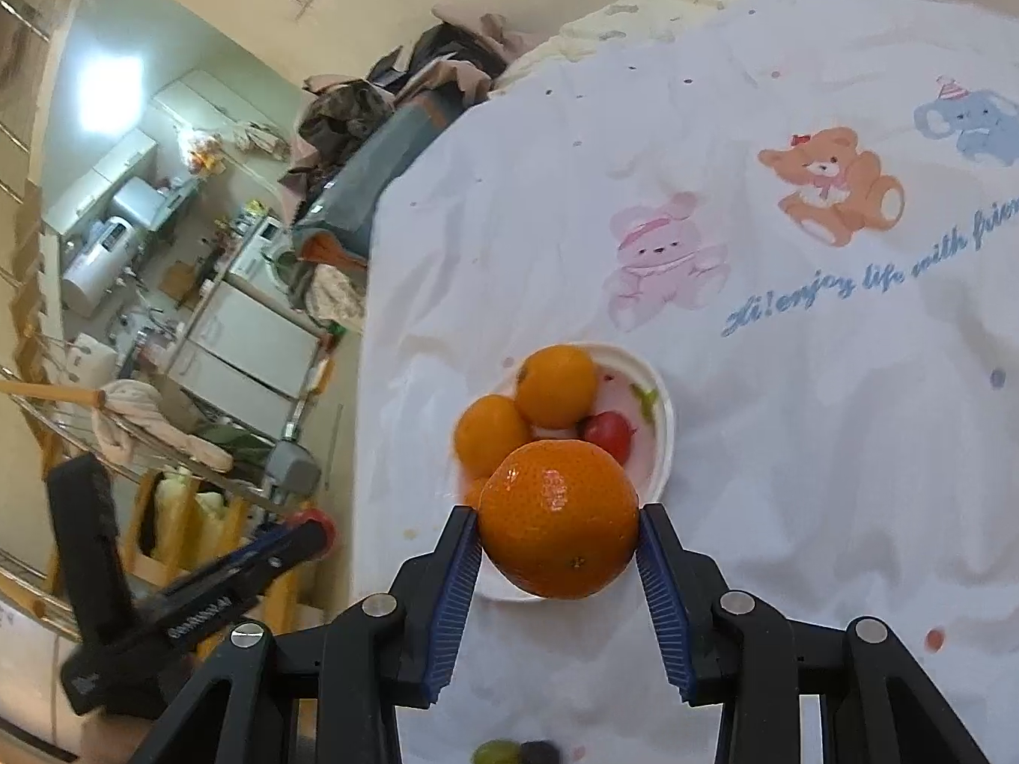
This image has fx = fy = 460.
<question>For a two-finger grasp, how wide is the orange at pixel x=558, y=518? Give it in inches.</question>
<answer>1.5 in</answer>
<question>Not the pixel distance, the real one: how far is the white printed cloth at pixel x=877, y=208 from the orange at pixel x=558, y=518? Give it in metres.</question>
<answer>0.311 m</answer>
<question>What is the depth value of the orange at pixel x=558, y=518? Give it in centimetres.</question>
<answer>10.2 cm</answer>
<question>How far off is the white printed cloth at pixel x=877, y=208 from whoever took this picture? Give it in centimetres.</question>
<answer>24.6 cm</answer>
